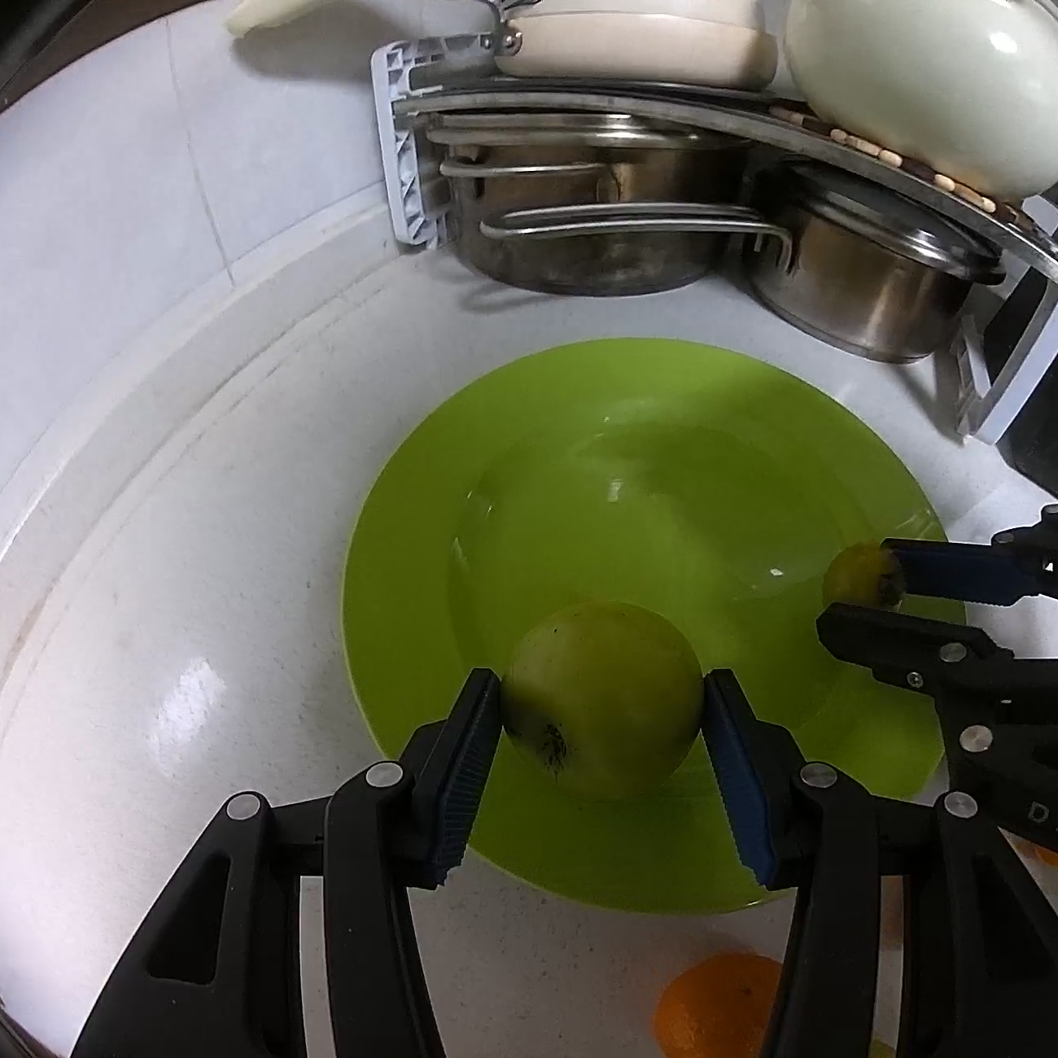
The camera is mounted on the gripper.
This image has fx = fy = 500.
Prompt: I'm curious how wide the large green fruit is. Answer in cm.
Response: Approximately 4.3cm.

Prompt: Which has the larger distance to the camera, the green plate or the dish rack?
Response: The dish rack.

Prompt: Find the depth of the large green fruit. Answer in cm.
Response: Approximately 9.5cm.

